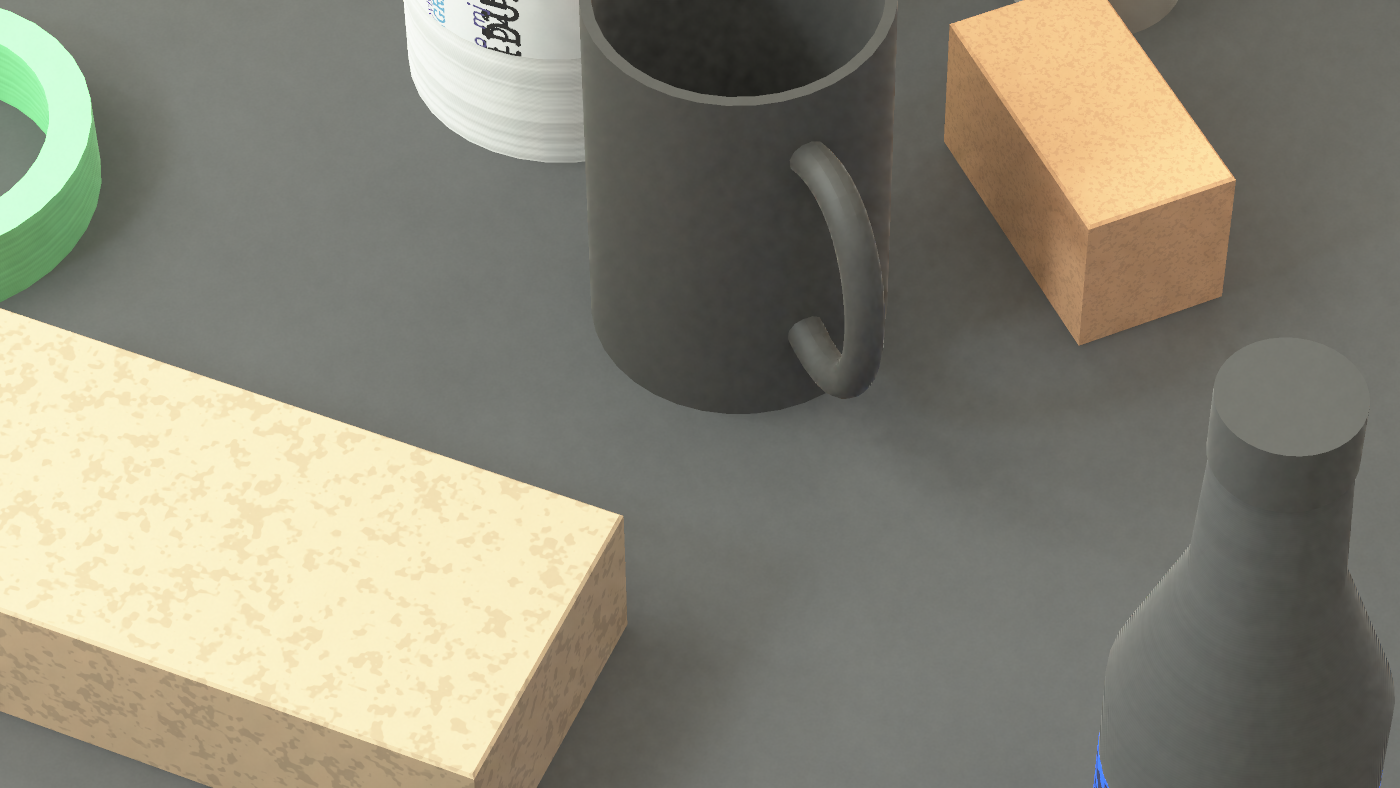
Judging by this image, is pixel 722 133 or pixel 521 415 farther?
pixel 521 415

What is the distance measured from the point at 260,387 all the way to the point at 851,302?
6.83 inches

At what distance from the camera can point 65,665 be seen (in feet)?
3.487

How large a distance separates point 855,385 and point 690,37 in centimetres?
11.0

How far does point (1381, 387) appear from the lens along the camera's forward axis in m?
1.157

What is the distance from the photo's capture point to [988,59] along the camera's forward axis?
3.839 ft

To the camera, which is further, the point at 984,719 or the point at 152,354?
the point at 152,354

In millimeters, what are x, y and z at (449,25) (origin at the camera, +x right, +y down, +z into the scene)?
(-67, -98, 1187)

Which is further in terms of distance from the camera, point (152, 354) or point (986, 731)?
point (152, 354)

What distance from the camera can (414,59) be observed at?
1221mm

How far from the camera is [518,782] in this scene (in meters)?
1.059

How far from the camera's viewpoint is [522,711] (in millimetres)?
1044

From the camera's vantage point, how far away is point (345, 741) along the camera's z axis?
1.035 metres

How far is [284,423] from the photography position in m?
1.093

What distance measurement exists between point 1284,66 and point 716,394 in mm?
201

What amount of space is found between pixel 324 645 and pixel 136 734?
58mm

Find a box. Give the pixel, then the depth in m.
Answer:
[1087,163], 1.145 m

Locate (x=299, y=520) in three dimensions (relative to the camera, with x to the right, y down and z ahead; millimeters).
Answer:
(-97, 31, 1074)
